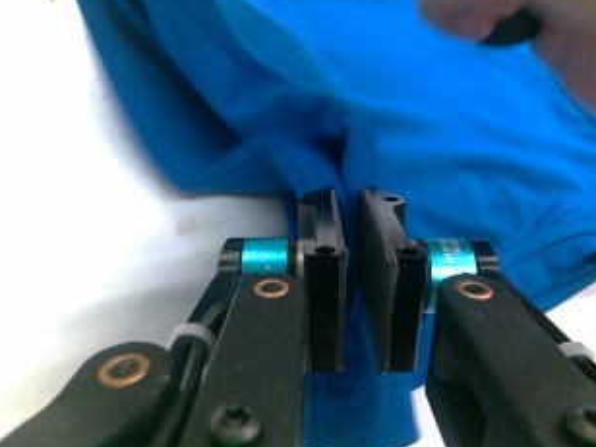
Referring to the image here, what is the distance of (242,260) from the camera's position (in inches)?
3.58

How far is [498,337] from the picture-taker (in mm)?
60

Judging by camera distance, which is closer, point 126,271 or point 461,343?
point 461,343

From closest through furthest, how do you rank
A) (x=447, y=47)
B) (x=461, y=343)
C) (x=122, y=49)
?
1. (x=461, y=343)
2. (x=122, y=49)
3. (x=447, y=47)

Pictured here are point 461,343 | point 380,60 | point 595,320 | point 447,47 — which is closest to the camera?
point 461,343

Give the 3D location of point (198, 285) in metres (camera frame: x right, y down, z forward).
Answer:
(-0.031, 0.019, 0.130)

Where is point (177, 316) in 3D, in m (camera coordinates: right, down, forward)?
(-0.035, 0.027, 0.123)

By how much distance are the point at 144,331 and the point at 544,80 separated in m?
0.291

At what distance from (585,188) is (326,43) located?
0.160 meters

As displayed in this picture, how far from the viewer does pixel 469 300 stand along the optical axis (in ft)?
0.225

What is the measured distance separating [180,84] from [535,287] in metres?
0.166

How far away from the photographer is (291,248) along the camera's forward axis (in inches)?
3.60

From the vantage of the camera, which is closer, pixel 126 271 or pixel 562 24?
pixel 562 24

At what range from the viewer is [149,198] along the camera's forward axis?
5.52 inches

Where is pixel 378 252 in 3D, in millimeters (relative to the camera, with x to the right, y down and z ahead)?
(18, 7, 95)

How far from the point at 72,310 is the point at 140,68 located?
0.283 feet

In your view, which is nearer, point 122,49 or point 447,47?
point 122,49

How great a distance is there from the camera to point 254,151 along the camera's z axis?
0.460 ft

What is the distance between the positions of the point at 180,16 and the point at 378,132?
96mm

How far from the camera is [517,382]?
2.04 inches

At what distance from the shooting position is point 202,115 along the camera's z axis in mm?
149

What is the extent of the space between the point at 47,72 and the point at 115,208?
0.208 feet

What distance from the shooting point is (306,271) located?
0.085 meters
